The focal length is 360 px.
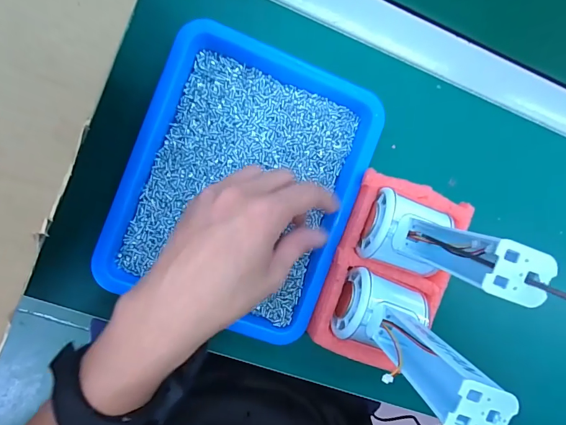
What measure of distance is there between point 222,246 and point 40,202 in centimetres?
8.7

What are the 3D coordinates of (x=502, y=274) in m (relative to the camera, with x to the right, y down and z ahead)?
(0.099, 0.028, 0.162)

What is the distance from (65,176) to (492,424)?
0.230 meters

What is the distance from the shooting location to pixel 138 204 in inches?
11.05

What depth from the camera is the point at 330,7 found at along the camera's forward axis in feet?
1.718

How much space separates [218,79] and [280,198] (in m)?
0.137

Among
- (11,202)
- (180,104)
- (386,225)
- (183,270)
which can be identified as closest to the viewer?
(11,202)

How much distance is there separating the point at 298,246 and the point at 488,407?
5.13 inches

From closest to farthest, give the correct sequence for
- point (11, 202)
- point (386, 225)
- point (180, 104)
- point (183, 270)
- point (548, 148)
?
point (11, 202), point (183, 270), point (386, 225), point (180, 104), point (548, 148)

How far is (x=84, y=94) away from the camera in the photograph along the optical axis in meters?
0.166

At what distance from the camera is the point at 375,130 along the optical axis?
0.954 feet

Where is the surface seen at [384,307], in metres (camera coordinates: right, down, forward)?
(0.072, 0.068, 0.255)

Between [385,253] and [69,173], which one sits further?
[385,253]

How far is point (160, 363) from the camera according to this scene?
18.9 centimetres

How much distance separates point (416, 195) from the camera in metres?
0.280

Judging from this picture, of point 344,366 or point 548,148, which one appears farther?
point 548,148

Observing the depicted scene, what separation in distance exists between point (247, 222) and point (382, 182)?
0.428 ft

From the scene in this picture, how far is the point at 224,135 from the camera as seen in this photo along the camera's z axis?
29.3cm

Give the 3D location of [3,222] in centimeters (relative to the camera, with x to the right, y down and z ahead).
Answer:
(-12.4, 0.5, 15.9)

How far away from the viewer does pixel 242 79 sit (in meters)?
0.292

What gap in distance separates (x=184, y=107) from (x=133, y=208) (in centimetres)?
8.9

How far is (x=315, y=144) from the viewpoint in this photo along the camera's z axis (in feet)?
0.992

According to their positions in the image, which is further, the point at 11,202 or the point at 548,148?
the point at 548,148
